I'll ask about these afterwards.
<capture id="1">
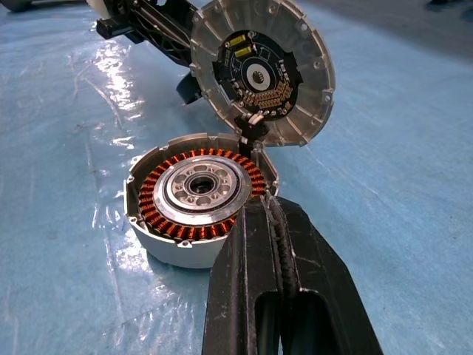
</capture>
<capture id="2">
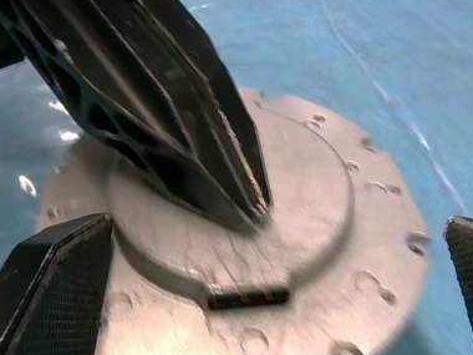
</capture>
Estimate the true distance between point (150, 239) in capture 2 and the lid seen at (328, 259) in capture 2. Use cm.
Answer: about 3.7 cm
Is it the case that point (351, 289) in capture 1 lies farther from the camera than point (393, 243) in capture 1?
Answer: nope
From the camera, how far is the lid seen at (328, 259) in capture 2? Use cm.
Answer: about 10.2 cm
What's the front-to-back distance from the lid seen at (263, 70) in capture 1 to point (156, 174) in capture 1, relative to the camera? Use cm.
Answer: about 3.0 cm
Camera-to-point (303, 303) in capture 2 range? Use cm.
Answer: about 9.8 cm
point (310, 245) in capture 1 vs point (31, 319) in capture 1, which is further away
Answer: point (31, 319) in capture 1
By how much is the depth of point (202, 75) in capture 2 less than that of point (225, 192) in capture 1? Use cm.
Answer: 7.1 cm
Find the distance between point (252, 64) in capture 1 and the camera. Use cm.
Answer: about 16.0 cm
